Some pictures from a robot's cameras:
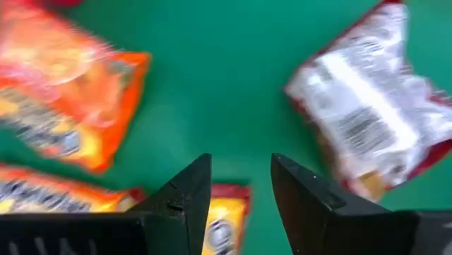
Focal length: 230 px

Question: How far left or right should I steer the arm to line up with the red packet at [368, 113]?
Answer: I'd say 7.6 centimetres right.

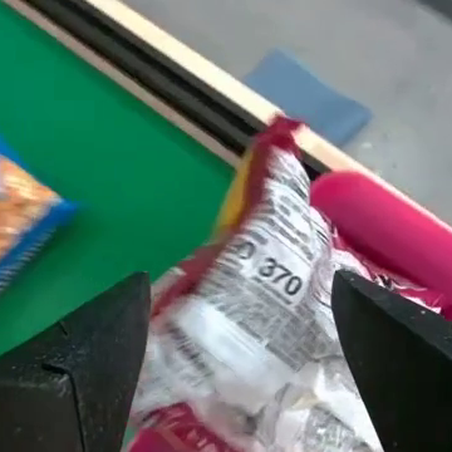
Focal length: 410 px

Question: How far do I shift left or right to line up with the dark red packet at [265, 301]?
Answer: Looks like 0.4 centimetres right.

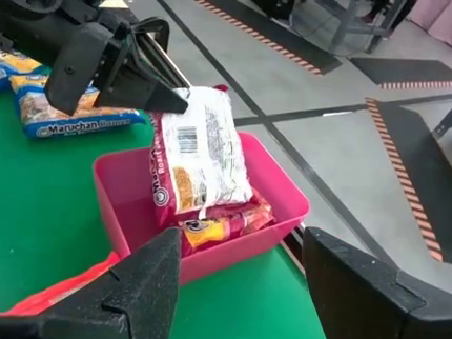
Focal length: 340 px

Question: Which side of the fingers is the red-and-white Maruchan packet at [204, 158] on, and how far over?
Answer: 2.3 centimetres left, roughly.

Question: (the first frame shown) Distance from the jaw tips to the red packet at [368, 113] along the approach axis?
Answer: About 3.7 centimetres along the axis.

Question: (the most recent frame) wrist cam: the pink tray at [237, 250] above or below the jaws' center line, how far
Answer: I'd say 11.0 centimetres down.

